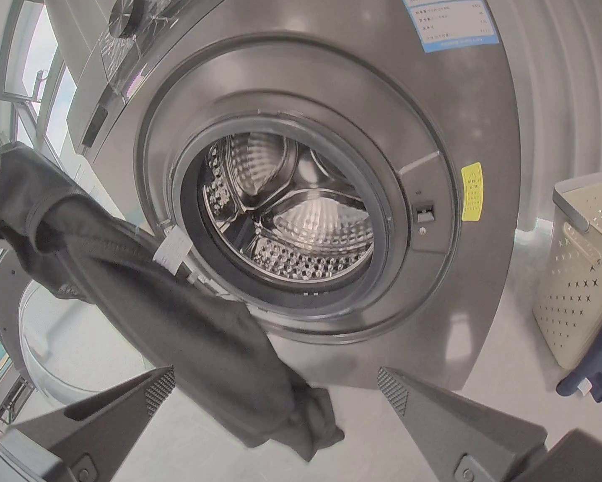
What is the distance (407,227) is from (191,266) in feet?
1.208

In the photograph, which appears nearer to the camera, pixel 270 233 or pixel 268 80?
pixel 268 80

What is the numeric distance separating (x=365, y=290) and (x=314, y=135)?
0.202 m

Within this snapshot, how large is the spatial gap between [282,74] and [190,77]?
0.103 m

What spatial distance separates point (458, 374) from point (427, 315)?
0.688ft

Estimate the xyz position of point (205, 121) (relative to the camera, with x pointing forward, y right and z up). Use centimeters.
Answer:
(21.3, -10.3, 13.6)

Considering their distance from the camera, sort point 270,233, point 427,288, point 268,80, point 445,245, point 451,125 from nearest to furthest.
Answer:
point 451,125, point 268,80, point 445,245, point 427,288, point 270,233

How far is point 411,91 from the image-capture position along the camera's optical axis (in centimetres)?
14.8

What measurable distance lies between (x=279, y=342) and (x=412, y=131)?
44.0 centimetres

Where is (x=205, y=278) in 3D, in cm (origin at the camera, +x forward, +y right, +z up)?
(39.6, -18.7, -7.2)

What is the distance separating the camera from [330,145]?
0.195 meters

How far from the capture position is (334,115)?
18.5 cm

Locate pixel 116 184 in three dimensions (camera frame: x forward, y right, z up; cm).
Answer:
(31.0, -33.3, 11.2)

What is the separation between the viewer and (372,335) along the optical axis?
1.084ft

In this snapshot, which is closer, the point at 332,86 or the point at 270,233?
the point at 332,86

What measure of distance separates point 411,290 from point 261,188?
46.7 cm

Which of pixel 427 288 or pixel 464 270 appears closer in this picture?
pixel 464 270

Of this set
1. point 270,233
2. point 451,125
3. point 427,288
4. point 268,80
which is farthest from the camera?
point 270,233

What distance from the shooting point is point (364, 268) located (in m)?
0.332

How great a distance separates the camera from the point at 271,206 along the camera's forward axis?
0.620m

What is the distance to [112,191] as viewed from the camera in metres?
0.324

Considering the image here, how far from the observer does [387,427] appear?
0.381 metres

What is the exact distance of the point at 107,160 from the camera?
27.6 centimetres
